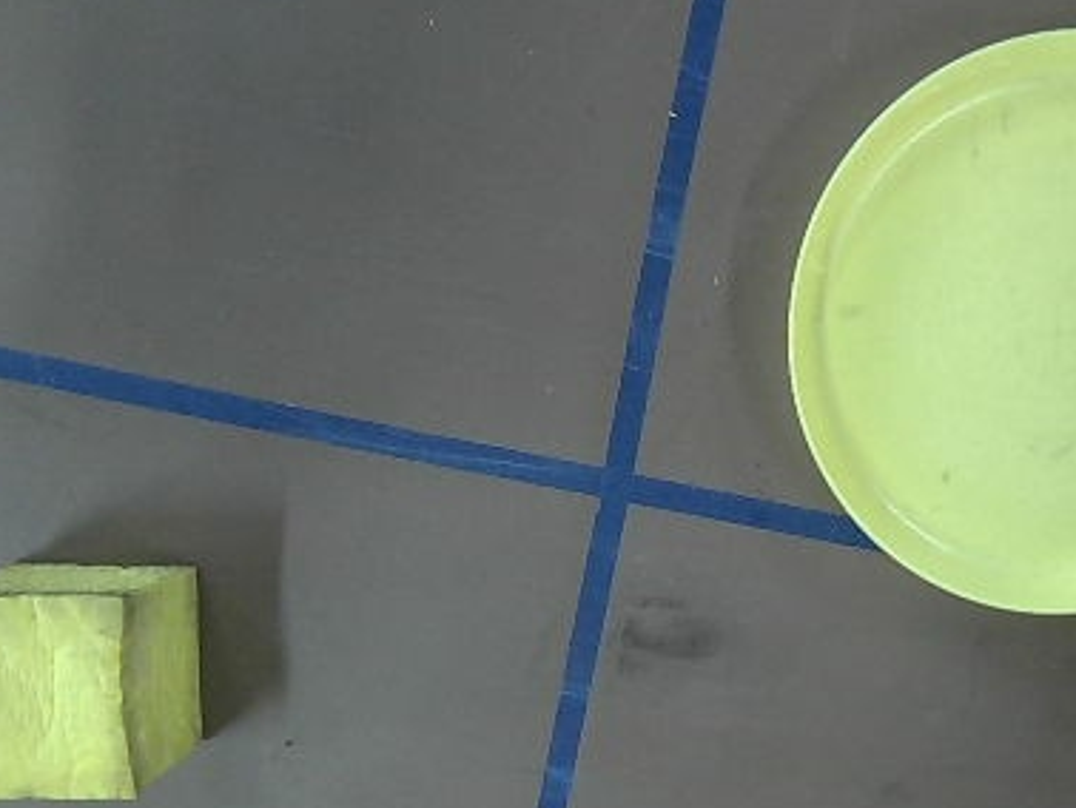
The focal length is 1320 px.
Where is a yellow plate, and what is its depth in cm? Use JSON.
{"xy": [1074, 320], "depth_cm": 43.5}
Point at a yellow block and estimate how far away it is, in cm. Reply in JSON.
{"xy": [61, 684], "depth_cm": 38.3}
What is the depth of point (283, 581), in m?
0.440
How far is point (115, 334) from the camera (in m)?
0.420
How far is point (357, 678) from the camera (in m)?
0.448
